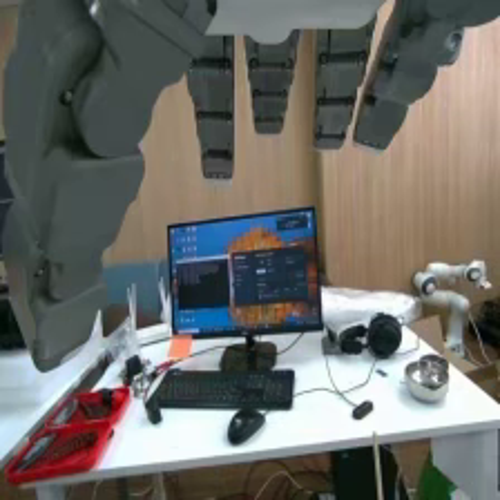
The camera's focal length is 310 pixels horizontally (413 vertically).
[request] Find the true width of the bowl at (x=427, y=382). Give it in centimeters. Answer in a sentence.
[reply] The estimated width of the bowl at (x=427, y=382) is 10.6 centimeters.
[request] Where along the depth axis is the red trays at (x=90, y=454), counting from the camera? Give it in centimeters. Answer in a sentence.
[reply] The red trays at (x=90, y=454) lies at roughly 74.8 centimeters from the camera.
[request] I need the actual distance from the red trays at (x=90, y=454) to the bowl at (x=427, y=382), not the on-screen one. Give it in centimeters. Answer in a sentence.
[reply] distance from the red trays at (x=90, y=454) to the bowl at (x=427, y=382) is roughly 87.3 centimeters
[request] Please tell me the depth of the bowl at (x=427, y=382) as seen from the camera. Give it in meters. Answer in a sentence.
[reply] From where the picture was taken, the bowl at (x=427, y=382) is about 0.804 meters away.
